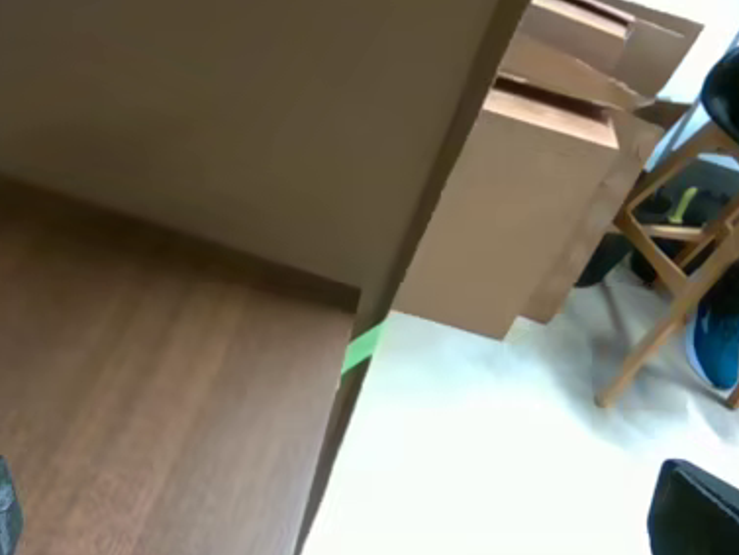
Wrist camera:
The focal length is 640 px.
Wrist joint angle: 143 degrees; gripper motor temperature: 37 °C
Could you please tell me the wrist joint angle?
The wrist joint angle reads 143 degrees.
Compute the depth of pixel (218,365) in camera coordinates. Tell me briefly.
Its depth is about 0.48 m.
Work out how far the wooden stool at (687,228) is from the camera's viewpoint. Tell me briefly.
Somewhere near 1.90 m.
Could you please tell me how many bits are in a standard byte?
Eight bits
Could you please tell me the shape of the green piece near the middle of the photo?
A short, flat strip
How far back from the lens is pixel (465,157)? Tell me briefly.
About 1.51 m.
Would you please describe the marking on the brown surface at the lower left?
It has a streaky, wood-grain pattern.
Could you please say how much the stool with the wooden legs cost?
Sorry, the photo can't show that.
